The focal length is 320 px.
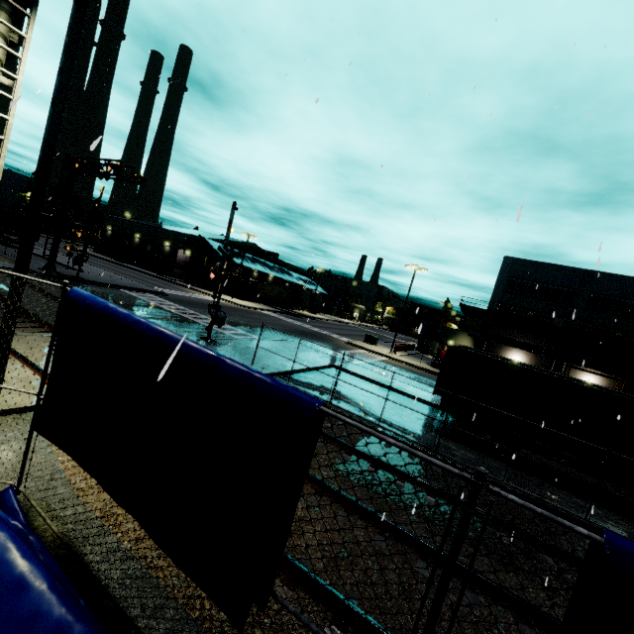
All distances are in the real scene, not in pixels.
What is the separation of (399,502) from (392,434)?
4024 millimetres

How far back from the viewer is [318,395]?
13.4 meters

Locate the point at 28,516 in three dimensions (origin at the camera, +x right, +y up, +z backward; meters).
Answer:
(-3.97, -2.75, -4.36)

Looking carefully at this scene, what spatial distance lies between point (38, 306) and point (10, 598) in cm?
1617

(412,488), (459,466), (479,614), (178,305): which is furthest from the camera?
(178,305)

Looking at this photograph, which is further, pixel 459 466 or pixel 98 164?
pixel 98 164

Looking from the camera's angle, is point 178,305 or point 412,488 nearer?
point 412,488

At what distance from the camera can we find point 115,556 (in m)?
4.16

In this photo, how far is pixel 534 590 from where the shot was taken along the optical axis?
18.3ft

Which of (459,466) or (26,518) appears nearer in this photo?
(26,518)

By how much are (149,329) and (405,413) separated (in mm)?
14409

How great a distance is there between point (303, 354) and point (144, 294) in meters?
17.2

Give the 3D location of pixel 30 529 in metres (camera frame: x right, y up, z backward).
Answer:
(-3.54, -2.62, -3.92)

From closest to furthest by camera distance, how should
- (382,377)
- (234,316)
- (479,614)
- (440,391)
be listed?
(479,614), (440,391), (382,377), (234,316)

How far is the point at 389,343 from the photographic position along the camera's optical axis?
49531 mm

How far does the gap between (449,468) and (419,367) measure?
102ft

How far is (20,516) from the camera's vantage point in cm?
405

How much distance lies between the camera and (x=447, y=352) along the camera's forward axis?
15.5m

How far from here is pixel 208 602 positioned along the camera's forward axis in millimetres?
3842

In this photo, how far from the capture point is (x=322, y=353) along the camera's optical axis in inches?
913

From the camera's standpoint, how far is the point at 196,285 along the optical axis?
171 ft

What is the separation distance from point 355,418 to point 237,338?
1102 cm

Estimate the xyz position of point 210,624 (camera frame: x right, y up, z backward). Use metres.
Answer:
(-1.22, -3.53, -3.63)
